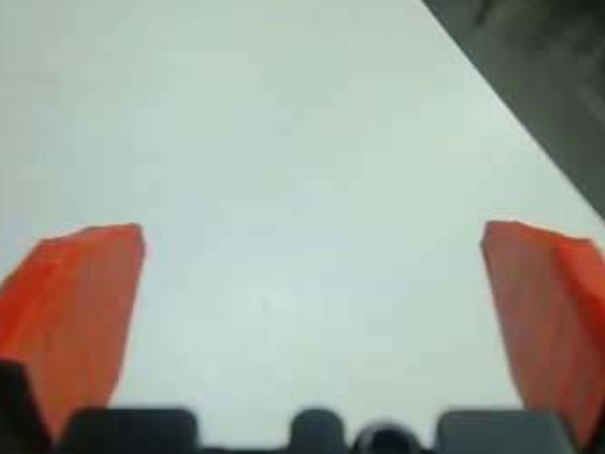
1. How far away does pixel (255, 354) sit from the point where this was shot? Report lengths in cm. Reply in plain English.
29.2 cm from the camera.
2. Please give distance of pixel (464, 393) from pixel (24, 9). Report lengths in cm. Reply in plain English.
roughly 39.4 cm
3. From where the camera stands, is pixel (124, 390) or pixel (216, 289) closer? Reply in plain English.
Pretty sure it's pixel (124, 390).
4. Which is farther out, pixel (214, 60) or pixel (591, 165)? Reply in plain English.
Pixel (591, 165) lies farther out.
